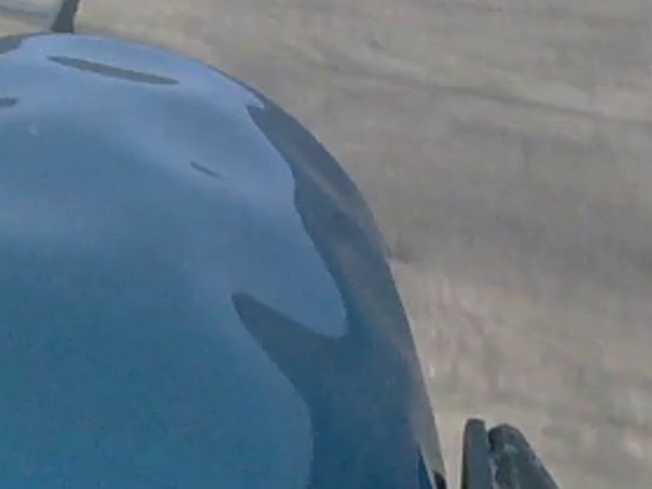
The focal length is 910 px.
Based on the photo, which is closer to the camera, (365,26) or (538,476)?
(538,476)

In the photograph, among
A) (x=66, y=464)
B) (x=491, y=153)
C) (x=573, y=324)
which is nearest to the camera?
(x=66, y=464)

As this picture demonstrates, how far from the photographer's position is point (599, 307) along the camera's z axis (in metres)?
0.33

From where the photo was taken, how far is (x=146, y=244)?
75 mm

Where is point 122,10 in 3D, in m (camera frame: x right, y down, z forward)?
(-0.085, -0.098, 0.384)

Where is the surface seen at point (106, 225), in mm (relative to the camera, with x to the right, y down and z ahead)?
(-17, -2, 75)

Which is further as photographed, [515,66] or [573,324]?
[515,66]

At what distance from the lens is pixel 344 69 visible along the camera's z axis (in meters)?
0.37

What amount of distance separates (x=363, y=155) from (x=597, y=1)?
127 millimetres

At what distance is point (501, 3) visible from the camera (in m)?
0.38

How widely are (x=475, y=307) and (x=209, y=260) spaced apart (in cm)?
26.1

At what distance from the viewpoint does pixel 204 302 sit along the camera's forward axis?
0.242 feet

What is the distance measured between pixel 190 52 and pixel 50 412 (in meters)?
0.33

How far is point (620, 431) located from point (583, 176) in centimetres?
9.7

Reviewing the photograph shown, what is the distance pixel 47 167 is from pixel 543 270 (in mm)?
277

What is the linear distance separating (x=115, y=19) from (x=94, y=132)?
31.2 cm

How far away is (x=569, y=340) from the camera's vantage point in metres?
0.33

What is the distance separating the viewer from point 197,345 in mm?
70

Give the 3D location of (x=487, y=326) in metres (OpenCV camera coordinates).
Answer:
(0.058, 0.029, 0.328)

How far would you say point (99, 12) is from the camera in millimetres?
383

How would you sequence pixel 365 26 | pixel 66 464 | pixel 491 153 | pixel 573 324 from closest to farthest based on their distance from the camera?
1. pixel 66 464
2. pixel 573 324
3. pixel 491 153
4. pixel 365 26

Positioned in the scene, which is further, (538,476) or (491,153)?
(491,153)

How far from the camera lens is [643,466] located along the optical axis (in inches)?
12.14
